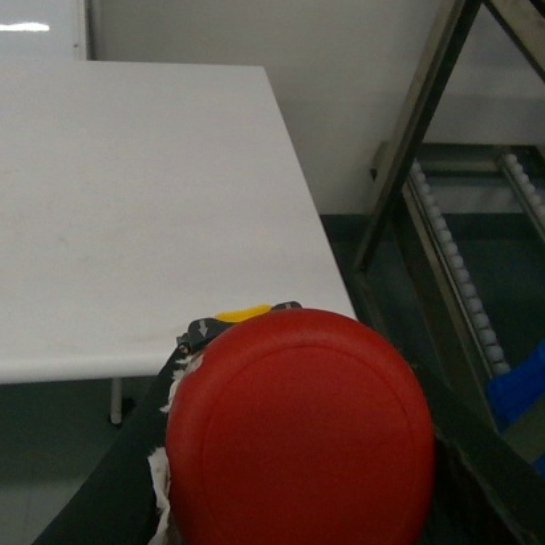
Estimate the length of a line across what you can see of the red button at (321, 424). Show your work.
Physical span ~ 3.5 cm
Edges: (167, 424), (431, 424)
Apparent span = 431 - 167 = 264 px
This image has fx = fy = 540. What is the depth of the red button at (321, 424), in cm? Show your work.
Distance = focal length * physical span / apparent span = 540 * 3.5 / 264 = 7.2 cm
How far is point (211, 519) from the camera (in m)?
0.06
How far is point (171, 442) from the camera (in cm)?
6.8
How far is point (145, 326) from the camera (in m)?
0.44
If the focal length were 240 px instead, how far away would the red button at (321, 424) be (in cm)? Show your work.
Distance = focal length * physical span / apparent span = 240 * 3.5 / 264 = 3.2 cm
